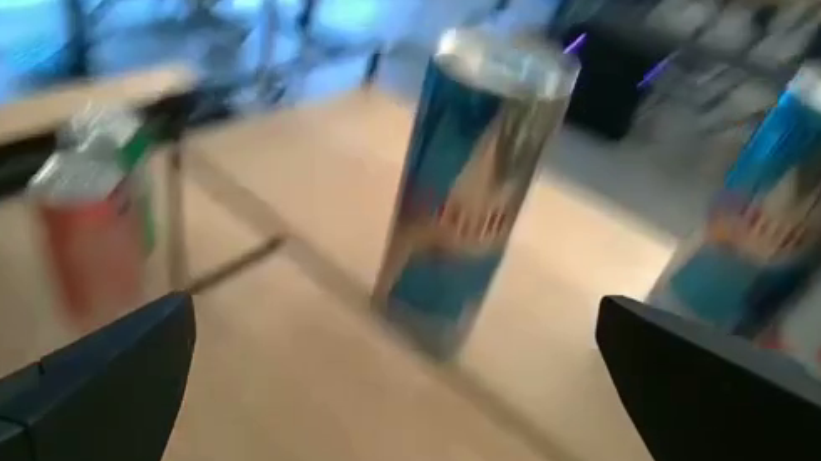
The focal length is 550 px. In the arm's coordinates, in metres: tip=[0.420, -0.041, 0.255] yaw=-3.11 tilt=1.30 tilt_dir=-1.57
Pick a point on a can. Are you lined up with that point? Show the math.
Can: at (77, 188)
Spot straight below the gripper: below the picture
Gap right in the picture ≈ -0.182 m
Gap up in the picture ≈ 0.220 m
Picture right, in the arm's axes = (cos(yaw), sin(yaw)) = (cos(-3.11), sin(-3.11)) = (-1.000, -0.032)
Picture up, in the arm's axes = (-sin(yaw), cos(yaw)) = (0.032, -1.000)
Move = gap right × picture right + gap up × picture up = -0.182 × (-1.000, -0.032) + 0.220 × (0.032, -1.000) = (0.189, -0.214) m
New position = tip + move = (0.420, -0.041) + (0.189, -0.214) = (0.609, -0.255) m
Length of the move = √(0.189² + (-0.214)²) = 0.286 m
Lined up (within 0.02 m)? 0.286 ≥ 0.02, so no
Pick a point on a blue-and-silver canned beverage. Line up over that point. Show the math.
Blue-and-silver canned beverage: at (500, 81)
Spot straight below the gripper: below the picture
Gap right in the picture ≈ 0.037 m
Gap up in the picture ≈ 0.103 m
Picture right, in the arm's axes = (cos(yaw), sin(yaw)) = (cos(-3.11), sin(-3.11)) = (-1.000, -0.032)
Picture up, in the arm's axes = (-sin(yaw), cos(yaw)) = (0.032, -1.000)
Move = gap right × picture right + gap up × picture up = 0.037 × (-1.000, -0.032) + 0.103 × (0.032, -1.000) = (-0.034, -0.104) m
New position = tip + move = (0.420, -0.041) + (-0.034, -0.104) = (0.386, -0.145) m
Length of the move = √((-0.034)² + (-0.104)²) = 0.109 m
Lined up before moving (within 0.02 m)? 0.109 ≥ 0.02, so no
